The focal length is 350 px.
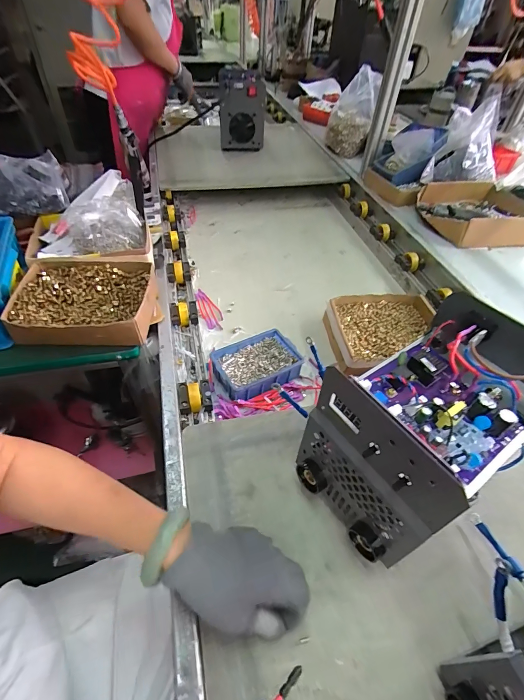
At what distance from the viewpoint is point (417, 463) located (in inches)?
10.47

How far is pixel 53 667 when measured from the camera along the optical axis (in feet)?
1.048

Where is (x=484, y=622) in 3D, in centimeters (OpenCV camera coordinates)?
(22.0, 27.1, 33.6)

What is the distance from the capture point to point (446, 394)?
1.193 ft

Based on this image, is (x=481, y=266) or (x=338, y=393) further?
(x=481, y=266)

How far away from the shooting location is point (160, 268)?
740mm

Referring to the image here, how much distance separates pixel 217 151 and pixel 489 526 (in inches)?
50.41

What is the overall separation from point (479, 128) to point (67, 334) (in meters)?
1.053

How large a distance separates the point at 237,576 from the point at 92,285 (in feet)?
1.756

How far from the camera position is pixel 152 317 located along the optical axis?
0.613 m

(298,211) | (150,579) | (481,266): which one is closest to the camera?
(150,579)

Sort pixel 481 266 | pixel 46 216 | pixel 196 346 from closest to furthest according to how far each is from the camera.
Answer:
pixel 196 346 < pixel 46 216 < pixel 481 266

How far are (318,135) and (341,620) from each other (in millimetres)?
1599

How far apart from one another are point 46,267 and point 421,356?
0.634 meters

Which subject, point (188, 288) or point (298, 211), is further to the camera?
point (298, 211)

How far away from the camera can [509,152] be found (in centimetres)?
102.2

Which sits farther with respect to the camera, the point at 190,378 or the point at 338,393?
the point at 190,378

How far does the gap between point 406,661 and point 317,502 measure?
0.161 meters

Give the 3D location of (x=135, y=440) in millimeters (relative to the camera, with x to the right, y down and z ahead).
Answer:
(-321, 233, 867)

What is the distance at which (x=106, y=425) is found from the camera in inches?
31.24

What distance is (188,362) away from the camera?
2.025 ft

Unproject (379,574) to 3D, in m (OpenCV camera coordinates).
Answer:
(0.124, 0.238, 0.359)

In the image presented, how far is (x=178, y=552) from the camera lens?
29.6 cm
